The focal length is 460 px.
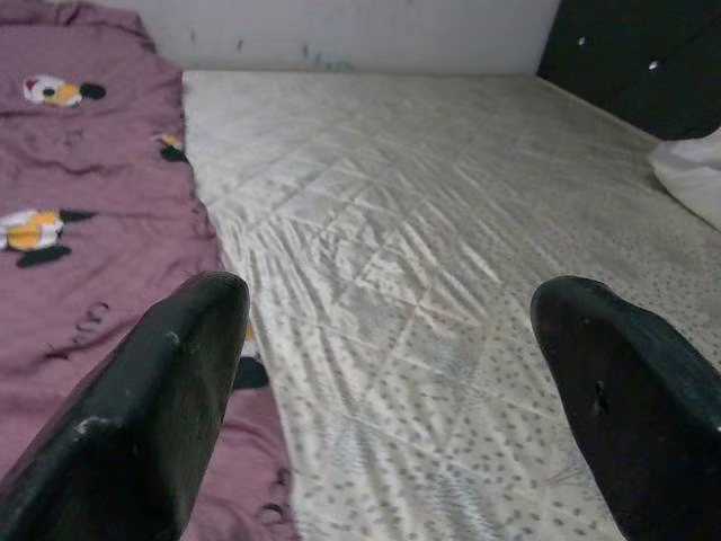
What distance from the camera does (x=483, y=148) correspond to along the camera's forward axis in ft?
3.465

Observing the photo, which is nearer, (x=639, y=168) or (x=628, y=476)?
(x=628, y=476)

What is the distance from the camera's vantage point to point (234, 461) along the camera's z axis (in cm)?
38.8

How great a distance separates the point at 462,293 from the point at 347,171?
1.200 ft

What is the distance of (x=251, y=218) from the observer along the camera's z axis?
71.6 cm

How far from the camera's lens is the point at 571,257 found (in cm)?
74.1

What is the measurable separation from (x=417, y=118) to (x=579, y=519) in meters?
0.957

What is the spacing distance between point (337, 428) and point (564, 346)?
397 millimetres

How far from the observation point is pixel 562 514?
414 mm

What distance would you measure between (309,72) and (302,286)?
945mm

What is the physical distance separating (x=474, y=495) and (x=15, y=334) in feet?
1.580

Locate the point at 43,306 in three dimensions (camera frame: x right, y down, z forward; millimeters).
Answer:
(-355, 38, 503)

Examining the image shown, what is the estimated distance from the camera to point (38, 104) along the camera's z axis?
853mm

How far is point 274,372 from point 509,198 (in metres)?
0.586

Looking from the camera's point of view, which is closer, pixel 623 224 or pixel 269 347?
pixel 269 347

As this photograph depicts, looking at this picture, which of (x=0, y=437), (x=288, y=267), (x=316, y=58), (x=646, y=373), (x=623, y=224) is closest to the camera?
(x=646, y=373)

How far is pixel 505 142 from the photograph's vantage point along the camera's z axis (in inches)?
43.65

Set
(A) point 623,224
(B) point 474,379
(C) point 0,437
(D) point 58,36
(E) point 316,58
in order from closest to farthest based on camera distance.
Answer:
1. (C) point 0,437
2. (B) point 474,379
3. (A) point 623,224
4. (D) point 58,36
5. (E) point 316,58

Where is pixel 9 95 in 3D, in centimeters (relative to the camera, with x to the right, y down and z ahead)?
(-65.6, -32.6, 84.2)

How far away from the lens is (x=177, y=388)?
0.065 meters

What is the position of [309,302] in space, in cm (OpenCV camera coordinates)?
(-7.1, 4.0, 58.6)

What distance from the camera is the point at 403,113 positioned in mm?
1165

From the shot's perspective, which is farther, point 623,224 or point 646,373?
point 623,224
